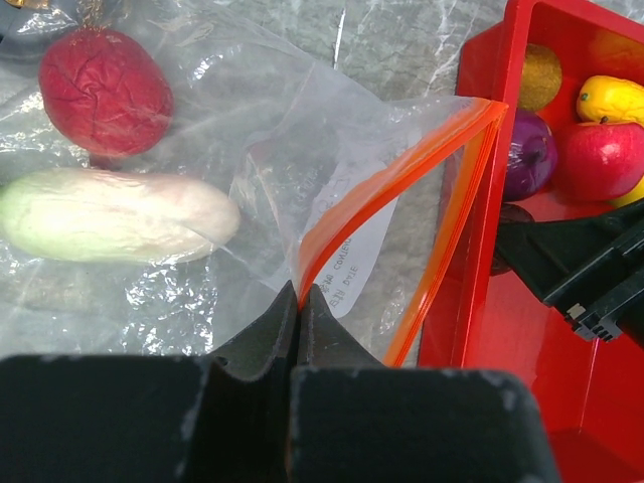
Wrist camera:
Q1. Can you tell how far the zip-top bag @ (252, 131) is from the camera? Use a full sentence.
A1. The range from the camera to the zip-top bag @ (252, 131) is 288 millimetres.

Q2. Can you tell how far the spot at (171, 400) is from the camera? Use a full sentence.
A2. The range from the camera to the spot at (171, 400) is 31 millimetres.

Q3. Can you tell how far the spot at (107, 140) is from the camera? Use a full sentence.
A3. The range from the camera to the spot at (107, 140) is 226 millimetres.

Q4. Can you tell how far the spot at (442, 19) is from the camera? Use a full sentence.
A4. The range from the camera to the spot at (442, 19) is 331 millimetres.

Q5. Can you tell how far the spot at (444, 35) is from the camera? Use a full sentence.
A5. The range from the camera to the spot at (444, 35) is 334 millimetres.

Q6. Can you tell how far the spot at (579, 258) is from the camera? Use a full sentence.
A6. The range from the camera to the spot at (579, 258) is 257 millimetres.

